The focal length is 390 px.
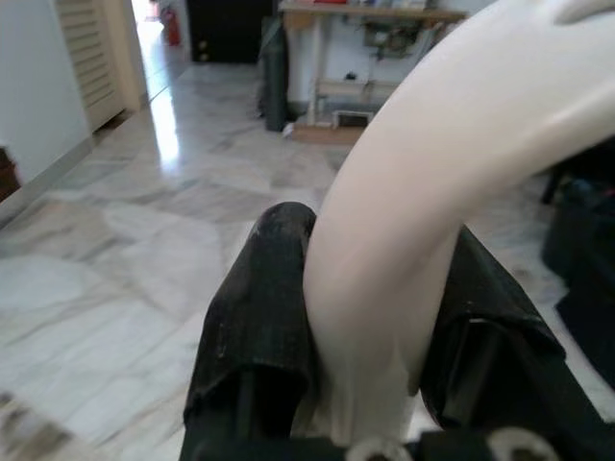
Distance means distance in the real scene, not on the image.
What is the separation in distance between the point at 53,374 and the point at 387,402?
112.8 cm

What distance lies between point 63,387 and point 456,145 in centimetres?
111.6

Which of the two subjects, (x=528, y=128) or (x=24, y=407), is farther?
(x=24, y=407)

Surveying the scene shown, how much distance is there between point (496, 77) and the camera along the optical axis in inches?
2.46

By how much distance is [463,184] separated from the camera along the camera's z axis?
66mm

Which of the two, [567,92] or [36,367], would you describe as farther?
[36,367]

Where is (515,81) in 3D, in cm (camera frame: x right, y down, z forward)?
(3.2, -2.2, 6.0)

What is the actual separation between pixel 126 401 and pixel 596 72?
41.18 inches

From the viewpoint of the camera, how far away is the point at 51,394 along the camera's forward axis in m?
0.90

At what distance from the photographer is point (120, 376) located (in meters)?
0.94

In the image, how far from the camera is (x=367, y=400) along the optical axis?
67 millimetres

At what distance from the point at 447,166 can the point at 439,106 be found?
11 mm

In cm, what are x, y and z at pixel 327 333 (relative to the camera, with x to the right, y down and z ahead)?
(0.3, 1.7, 6.0)

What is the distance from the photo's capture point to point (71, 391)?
2.980 ft

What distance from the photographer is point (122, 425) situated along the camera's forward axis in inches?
33.52

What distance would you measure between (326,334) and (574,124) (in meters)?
0.05

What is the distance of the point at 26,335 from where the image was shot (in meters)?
1.03

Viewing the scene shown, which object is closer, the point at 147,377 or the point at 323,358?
the point at 323,358

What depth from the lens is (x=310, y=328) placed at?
61 mm

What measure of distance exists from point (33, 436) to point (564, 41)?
1105 mm

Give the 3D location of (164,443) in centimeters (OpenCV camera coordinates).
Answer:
(-30.6, 46.7, 82.7)
